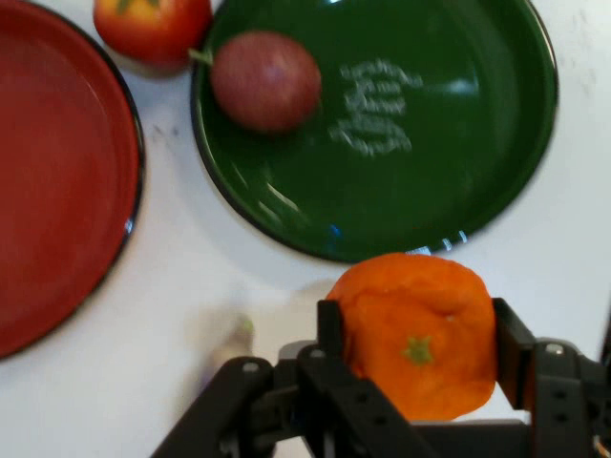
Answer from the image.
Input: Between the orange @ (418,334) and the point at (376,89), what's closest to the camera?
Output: the orange @ (418,334)
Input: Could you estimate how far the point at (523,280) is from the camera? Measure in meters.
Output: 0.363 meters
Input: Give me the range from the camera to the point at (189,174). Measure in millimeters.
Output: 383 millimeters
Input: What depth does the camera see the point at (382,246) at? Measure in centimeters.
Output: 35.2 centimeters
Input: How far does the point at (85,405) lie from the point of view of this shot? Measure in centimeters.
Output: 36.2 centimeters
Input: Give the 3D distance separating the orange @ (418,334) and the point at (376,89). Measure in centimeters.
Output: 25.6 centimeters
